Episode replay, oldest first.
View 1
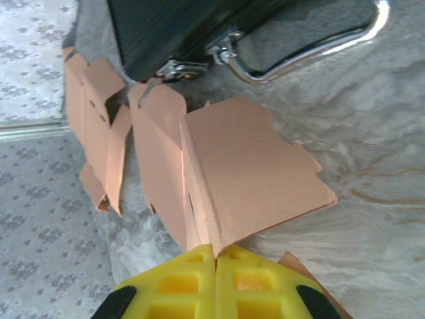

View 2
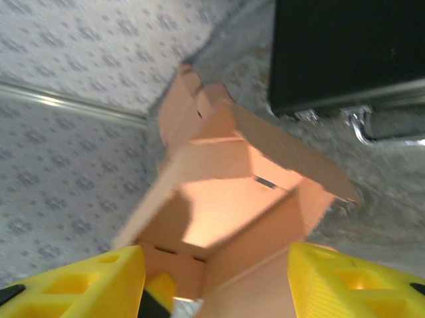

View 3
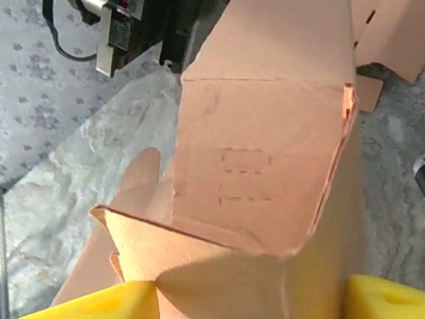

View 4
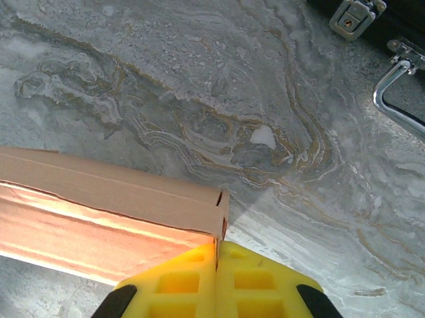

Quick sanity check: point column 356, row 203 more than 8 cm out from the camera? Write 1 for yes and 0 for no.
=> 1
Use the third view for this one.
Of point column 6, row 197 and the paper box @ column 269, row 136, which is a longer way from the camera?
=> Point column 6, row 197 is deeper.
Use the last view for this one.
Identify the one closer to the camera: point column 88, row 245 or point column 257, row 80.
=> Should be point column 88, row 245.
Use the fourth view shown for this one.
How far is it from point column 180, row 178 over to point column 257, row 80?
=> Just about 10.5 cm.
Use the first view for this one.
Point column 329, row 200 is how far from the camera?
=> Depth: 8.9 cm.
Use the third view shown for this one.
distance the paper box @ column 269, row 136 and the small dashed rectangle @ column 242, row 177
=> Straight line: 1.0 cm.
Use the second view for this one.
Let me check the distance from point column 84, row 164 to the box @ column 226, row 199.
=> I get 63.5 cm.
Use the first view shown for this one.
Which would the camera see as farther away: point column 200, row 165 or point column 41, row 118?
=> The farther one is point column 41, row 118.
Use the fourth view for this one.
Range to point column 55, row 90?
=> Approximately 22.9 cm.
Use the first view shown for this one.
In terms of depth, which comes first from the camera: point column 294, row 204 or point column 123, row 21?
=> Pretty sure it's point column 294, row 204.
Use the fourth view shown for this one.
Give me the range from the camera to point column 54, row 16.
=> It's roughly 23.4 cm from the lens.
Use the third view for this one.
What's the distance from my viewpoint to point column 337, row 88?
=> Point column 337, row 88 sits about 9.5 cm away.
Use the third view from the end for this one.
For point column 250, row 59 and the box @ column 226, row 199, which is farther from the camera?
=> It would be point column 250, row 59.
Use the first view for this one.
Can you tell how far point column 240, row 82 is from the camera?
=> I'd say 21.9 cm.
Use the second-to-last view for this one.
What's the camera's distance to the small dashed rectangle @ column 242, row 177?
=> Its depth is about 9.1 cm.
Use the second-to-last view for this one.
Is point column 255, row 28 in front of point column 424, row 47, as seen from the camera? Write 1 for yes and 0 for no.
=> 1
